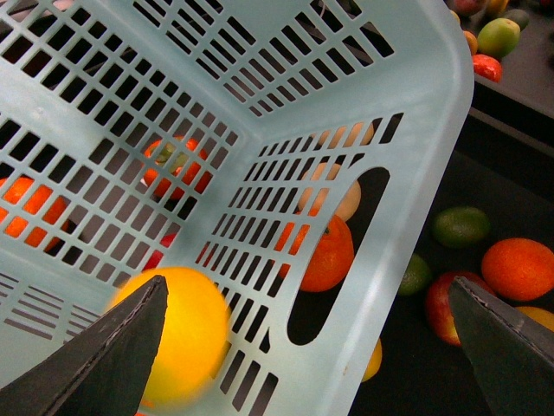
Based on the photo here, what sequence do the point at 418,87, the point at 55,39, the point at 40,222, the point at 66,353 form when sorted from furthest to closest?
the point at 55,39 → the point at 40,222 → the point at 418,87 → the point at 66,353

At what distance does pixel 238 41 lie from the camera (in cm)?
28.6

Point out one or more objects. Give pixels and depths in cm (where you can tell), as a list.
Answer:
- lemon (183,342)
- orange (329,256): 38.4 cm
- pale blue slotted basket (407,113): 21.3 cm

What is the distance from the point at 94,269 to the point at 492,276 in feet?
1.64

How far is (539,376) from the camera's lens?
0.07m

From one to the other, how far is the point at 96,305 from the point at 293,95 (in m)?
0.26

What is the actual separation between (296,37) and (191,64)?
101 millimetres

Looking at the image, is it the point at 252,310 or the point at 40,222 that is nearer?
the point at 252,310

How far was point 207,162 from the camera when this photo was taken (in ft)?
1.12

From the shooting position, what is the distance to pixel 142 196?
0.32m

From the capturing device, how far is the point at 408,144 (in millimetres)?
196

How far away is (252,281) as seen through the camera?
23.7 centimetres

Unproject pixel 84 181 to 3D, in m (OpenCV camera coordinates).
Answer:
(-0.222, -0.035, 0.394)

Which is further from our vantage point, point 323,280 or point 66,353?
point 323,280

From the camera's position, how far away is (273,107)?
338 millimetres

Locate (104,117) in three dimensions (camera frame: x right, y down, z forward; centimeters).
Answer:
(-21.5, -11.8, 42.7)

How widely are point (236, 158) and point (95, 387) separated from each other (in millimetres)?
309

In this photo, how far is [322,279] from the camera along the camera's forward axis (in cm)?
39.0
